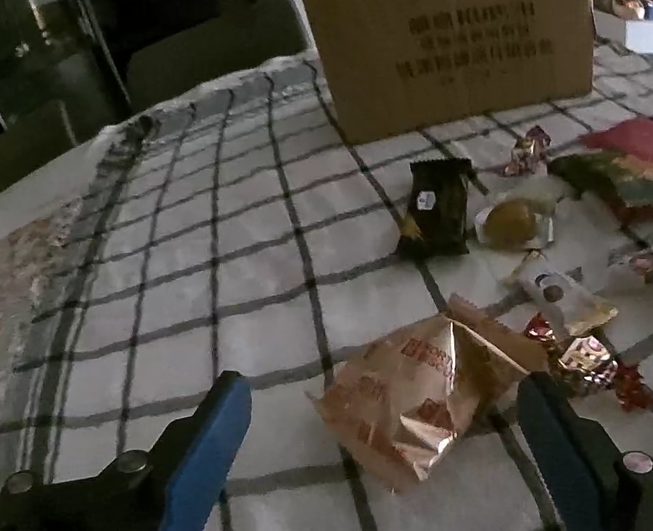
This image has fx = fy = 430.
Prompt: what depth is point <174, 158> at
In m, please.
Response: Roughly 0.455 m from the viewpoint.

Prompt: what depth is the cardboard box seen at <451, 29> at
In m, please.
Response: Roughly 0.270 m from the viewpoint.

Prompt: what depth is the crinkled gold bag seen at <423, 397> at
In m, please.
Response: Roughly 0.129 m from the viewpoint.

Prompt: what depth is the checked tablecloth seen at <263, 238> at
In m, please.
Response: Roughly 0.281 m from the viewpoint.

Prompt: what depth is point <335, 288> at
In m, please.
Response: Roughly 0.227 m from the viewpoint.

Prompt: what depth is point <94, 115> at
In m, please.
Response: Roughly 1.531 m from the viewpoint.

